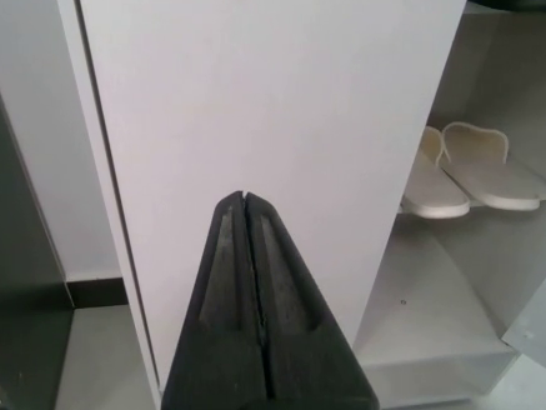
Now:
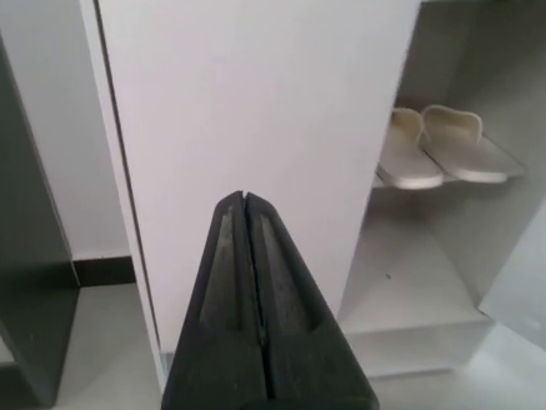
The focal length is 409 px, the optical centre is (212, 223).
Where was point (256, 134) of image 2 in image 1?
[272, 163]
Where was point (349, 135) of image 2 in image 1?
[375, 164]
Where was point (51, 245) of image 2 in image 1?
[43, 266]
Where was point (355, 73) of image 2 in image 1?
[386, 96]
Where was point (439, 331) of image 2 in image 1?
[458, 363]
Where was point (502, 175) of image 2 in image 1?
[535, 202]
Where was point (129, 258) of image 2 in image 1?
[121, 277]
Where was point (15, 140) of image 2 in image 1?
[3, 159]
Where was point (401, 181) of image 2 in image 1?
[423, 210]
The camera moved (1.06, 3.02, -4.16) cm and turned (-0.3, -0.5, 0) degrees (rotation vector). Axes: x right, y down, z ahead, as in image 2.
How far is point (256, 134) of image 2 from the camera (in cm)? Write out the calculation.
Match in image 1: (272, 163)
Lens distortion: small
Without the rotation = (272, 163) rotated by (0.3, 0.5, 0) degrees = (276, 161)
Disparity in y = 161 - 134 = 27 px
Pixels from centre = 161 - 223 = -62 px
Depth = (focal length * move down - pixels from centre * move ahead) / disparity = (409 * 3.02 - (-62) * (-4.16)) / 27 = (1235.18 - 257.92) / 27 = 977.26 / 27 = 36.2 cm
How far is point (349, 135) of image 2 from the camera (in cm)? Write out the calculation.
Match in image 1: (375, 164)
Lens distortion: small
Without the rotation = (375, 164) rotated by (0.3, 0.5, 0) degrees = (379, 162)
Disparity in x = 379 - 349 = 30 px
Pixels from centre = 379 - 212 = 167 px
Depth = (focal length * move right - pixels from centre * move ahead) / disparity = (409 * 1.06 - 167 * (-4.16)) / 30 = (433.54 - (-694.72)) / 30 = 1128.26 / 30 = 37.6 cm
